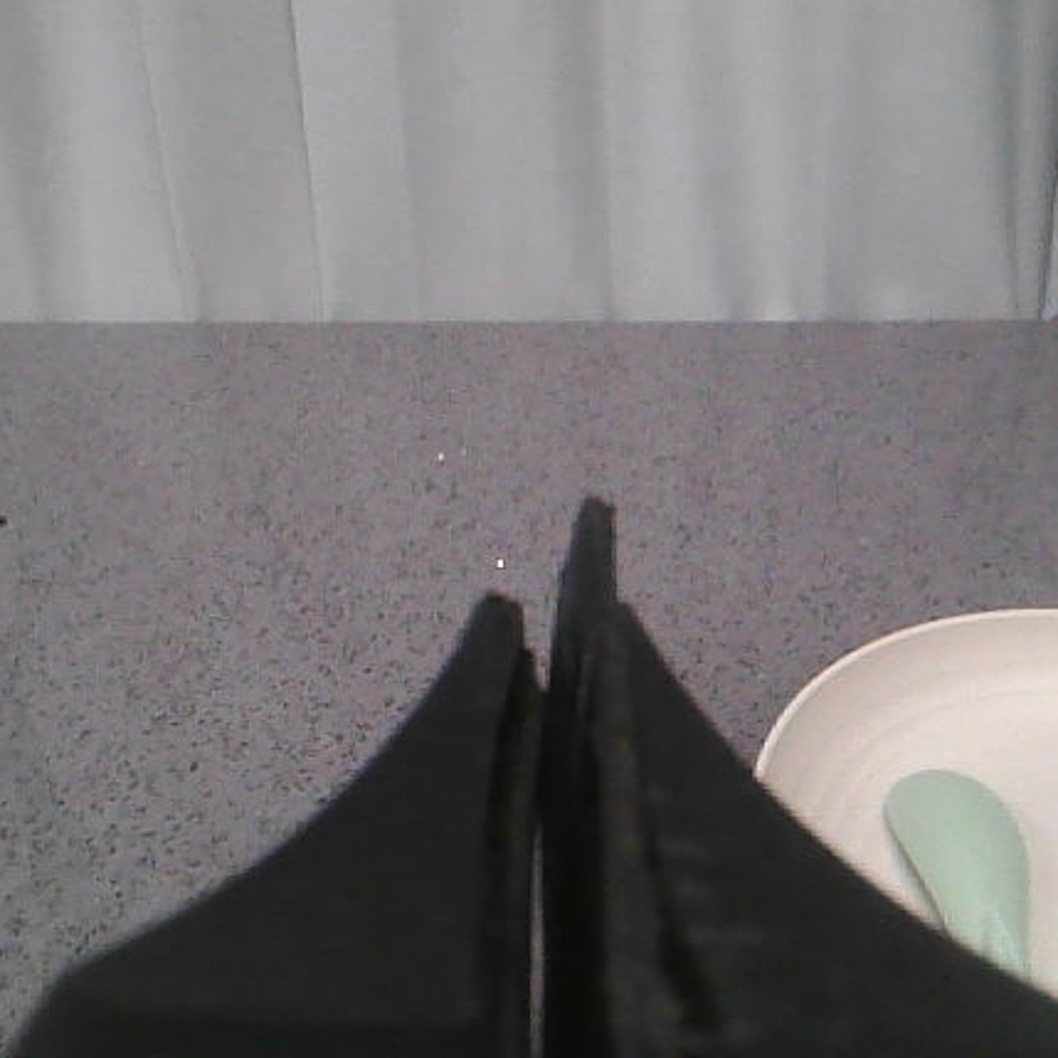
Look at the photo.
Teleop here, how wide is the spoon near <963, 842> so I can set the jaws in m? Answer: 0.032 metres
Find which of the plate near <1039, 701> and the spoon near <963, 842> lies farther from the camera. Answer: The plate
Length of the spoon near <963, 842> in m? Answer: 0.061 metres
